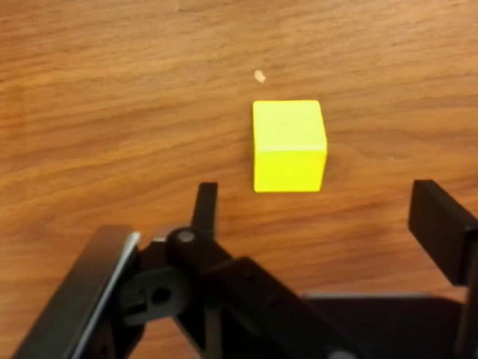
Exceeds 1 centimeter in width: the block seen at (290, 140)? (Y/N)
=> Y
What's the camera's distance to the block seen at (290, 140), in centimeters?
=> 17.2 centimeters
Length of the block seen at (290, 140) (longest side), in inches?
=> 1.6 inches
